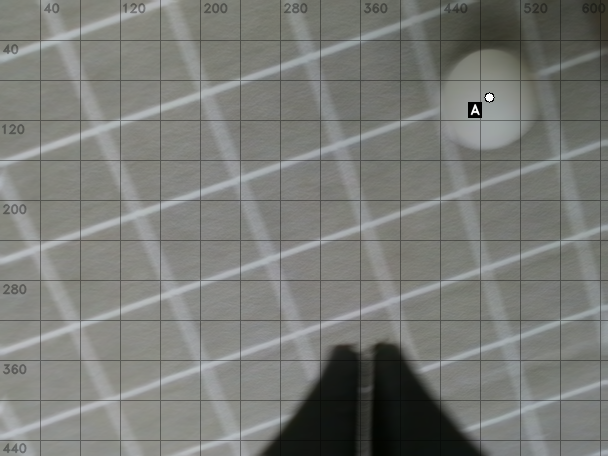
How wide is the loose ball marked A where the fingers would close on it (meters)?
About 0.040 m, judging by the image.
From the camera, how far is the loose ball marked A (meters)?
0.232 m.
